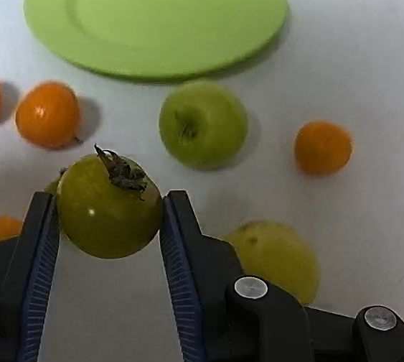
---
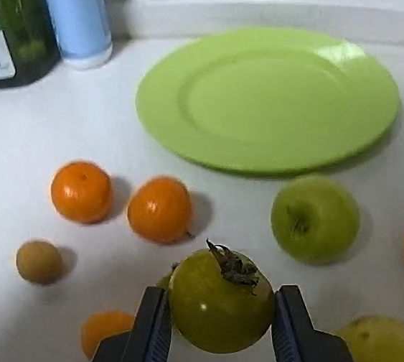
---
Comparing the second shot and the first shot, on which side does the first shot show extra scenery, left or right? right
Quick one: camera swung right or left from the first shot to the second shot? left
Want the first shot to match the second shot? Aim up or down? up
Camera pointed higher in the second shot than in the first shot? yes
